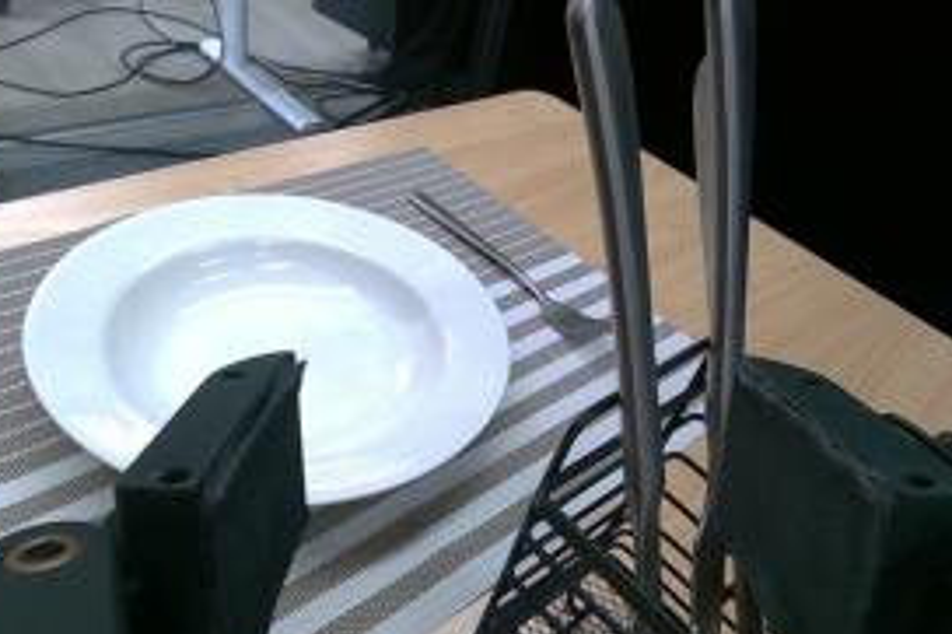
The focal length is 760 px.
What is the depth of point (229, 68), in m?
2.005
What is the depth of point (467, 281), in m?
0.394
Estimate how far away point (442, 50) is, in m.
1.877
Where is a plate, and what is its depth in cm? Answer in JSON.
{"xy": [225, 278], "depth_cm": 39.0}
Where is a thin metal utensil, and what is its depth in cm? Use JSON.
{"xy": [575, 324], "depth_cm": 44.1}
